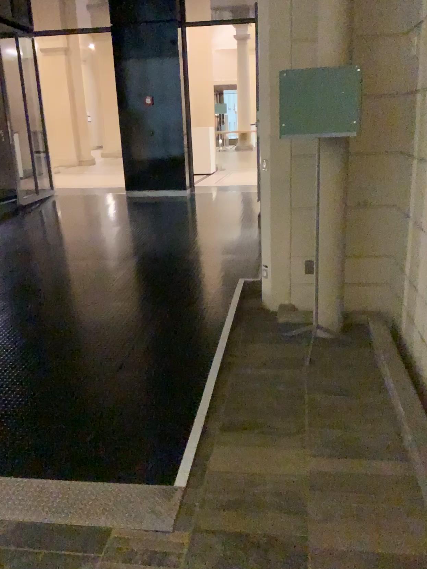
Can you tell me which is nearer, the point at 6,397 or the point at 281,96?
the point at 6,397

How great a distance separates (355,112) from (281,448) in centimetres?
216

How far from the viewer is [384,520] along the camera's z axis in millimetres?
2123

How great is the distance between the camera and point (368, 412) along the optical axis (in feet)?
9.56

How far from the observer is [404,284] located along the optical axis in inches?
146

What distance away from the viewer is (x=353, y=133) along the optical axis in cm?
401

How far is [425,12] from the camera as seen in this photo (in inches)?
124

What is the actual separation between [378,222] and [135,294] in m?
2.04

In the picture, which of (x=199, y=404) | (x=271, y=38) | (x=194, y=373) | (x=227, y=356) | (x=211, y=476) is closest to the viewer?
(x=211, y=476)

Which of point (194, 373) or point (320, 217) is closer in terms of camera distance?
point (194, 373)

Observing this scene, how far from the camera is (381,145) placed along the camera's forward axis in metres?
4.07

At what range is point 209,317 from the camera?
4115 millimetres

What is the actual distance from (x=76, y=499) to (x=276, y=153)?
2.89 metres

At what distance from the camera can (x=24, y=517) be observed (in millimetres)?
2225

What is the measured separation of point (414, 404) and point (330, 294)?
1119 mm

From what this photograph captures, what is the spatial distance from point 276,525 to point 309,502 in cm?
20

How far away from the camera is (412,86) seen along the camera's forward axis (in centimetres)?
379

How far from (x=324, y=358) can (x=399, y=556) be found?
5.69ft

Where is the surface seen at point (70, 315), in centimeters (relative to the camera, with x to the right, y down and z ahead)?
(-110, 24, 423)

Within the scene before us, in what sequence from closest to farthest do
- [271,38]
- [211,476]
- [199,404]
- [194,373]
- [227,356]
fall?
[211,476]
[199,404]
[194,373]
[227,356]
[271,38]

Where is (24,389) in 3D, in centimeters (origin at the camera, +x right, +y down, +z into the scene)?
(-110, 61, 321)

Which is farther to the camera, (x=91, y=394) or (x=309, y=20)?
(x=309, y=20)

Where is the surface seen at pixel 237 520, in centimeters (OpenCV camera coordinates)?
(10, 94, 217)
